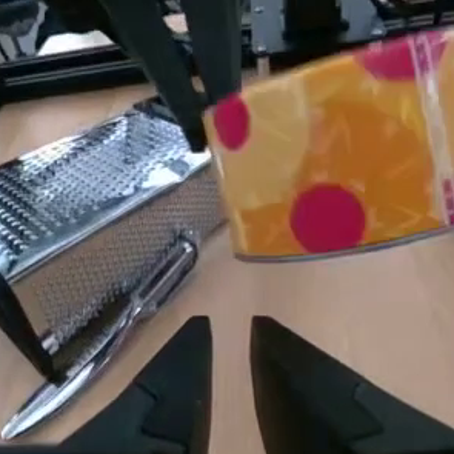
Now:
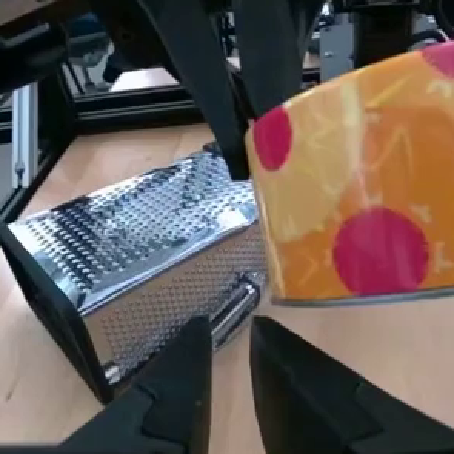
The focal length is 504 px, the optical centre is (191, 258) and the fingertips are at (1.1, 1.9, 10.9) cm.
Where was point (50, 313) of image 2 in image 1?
out of view
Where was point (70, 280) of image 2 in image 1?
out of view
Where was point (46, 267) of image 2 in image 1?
out of view
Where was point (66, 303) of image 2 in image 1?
out of view
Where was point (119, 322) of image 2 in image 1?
[51, 288]
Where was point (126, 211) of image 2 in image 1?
[59, 177]
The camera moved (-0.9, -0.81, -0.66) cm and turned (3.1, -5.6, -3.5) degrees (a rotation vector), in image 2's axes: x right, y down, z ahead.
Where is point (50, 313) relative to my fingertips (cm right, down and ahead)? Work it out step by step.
Same point in image 1: out of view, so can't triangulate
Depth by eye ≈ 30.7 cm
Right of the camera = (x - centre x) · depth / focal length = (50 - 191) · 30.7 / 504 = -8.6 cm
Down from the camera = (y - centre y) · depth / focal length = (313 - 258) · 30.7 / 504 = 3.4 cm
Offset = (right, down, depth) - fingertips = (-8.6, 3.4, 30.7) - (1.1, 1.9, 10.9) = (-9.7, 1.5, 19.8) cm
Would the fingertips close on that exact spot? no
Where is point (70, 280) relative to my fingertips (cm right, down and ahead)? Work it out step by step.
Same point in image 1: out of view, so can't triangulate
Depth by eye ≈ 27.4 cm
Right of the camera = (x - centre x) · depth / focal length = (70 - 191) · 27.4 / 504 = -6.6 cm
Down from the camera = (y - centre y) · depth / focal length = (280 - 258) · 27.4 / 504 = 1.2 cm
Offset = (right, down, depth) - fingertips = (-6.6, 1.2, 27.4) - (1.1, 1.9, 10.9) = (-7.7, -0.7, 16.5) cm
Would the fingertips close on that exact spot? no
